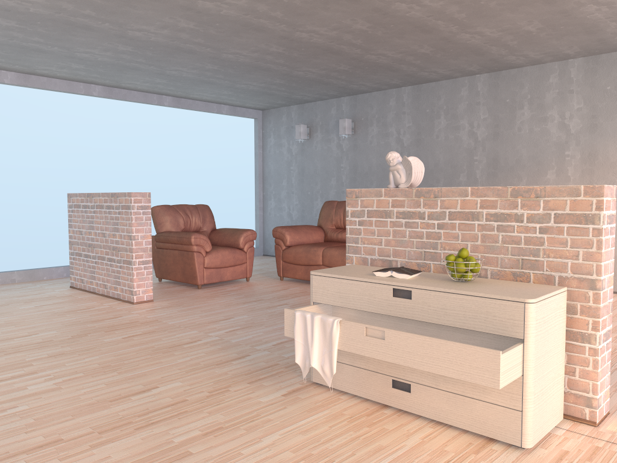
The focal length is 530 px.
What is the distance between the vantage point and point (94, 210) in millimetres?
5503

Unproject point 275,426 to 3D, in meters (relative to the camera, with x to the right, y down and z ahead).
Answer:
(-0.14, 0.86, 2.36)

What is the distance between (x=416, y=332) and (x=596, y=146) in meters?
4.15

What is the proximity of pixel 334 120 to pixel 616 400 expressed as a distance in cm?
601

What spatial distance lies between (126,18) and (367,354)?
3516 millimetres

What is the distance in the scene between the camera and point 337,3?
4.04 meters

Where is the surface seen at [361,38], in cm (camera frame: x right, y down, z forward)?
(49, -179, 496)

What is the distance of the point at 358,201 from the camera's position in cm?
317

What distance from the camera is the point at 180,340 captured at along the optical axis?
149 inches

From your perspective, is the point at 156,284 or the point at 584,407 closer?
the point at 584,407

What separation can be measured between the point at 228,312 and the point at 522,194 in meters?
2.90

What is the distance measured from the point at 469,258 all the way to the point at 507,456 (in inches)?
33.3

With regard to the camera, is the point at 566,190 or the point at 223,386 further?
the point at 223,386

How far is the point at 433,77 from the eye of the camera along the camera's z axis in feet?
21.6

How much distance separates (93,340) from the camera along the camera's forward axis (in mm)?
3770

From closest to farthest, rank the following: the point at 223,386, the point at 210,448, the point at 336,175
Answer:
the point at 210,448, the point at 223,386, the point at 336,175

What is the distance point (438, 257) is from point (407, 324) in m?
0.44

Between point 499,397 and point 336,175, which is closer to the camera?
point 499,397

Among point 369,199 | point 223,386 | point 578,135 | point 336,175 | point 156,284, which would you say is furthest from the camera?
point 336,175

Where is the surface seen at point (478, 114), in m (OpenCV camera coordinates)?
(2.05, -1.41, 6.46)

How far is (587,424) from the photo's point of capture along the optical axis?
236 centimetres

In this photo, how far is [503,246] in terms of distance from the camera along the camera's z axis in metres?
2.59

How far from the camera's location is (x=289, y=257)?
20.6 feet
